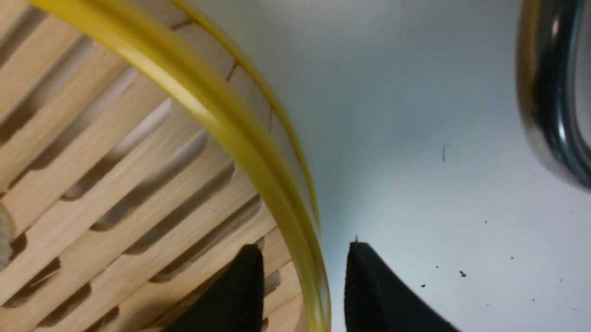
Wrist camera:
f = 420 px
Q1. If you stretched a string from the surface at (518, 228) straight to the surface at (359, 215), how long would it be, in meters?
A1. 0.070

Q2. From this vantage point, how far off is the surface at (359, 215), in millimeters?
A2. 173

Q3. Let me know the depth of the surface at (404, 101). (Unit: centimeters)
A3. 15.6

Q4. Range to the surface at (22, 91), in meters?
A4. 0.122

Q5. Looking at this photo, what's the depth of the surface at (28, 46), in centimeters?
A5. 11.5

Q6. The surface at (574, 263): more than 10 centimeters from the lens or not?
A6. yes

